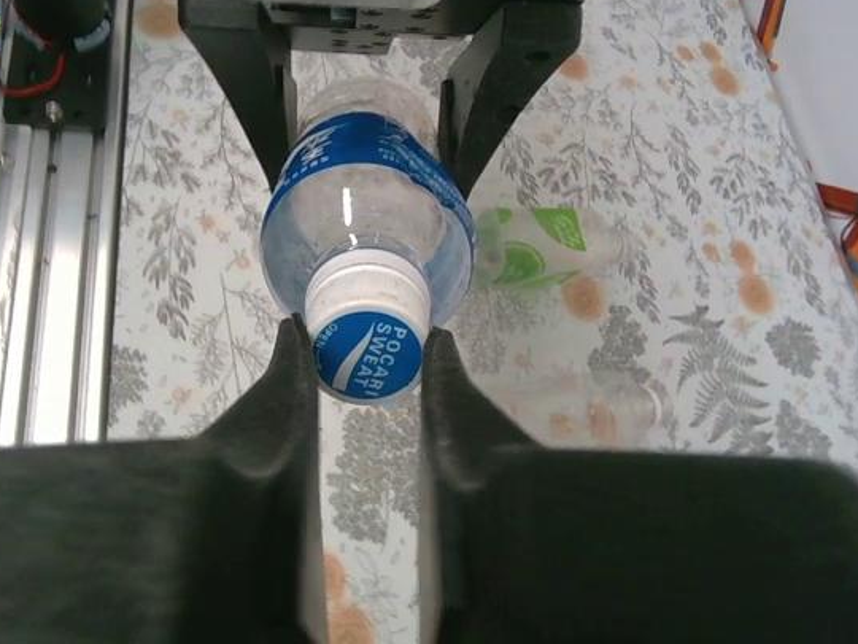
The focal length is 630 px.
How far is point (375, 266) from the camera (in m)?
0.14
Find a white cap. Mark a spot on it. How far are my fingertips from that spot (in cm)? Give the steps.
Where the fingertips would meet: at (378, 340), depth ≈ 14.9 cm
White cap: at (367, 298), depth ≈ 13.3 cm
Forward = object depth - fingertip depth = 13.3 - 14.9 = -1.6 cm
Right of the fingertips ≈ -0.2 cm
Down from the fingertips ≈ -1.1 cm
Distance = sqrt(forward^2 + right^2 + down^2) = sqrt((-1.6)^2 + (-0.2)^2 + (-1.1)^2) = 2.0 cm
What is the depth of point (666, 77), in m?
0.69
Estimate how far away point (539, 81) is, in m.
0.19
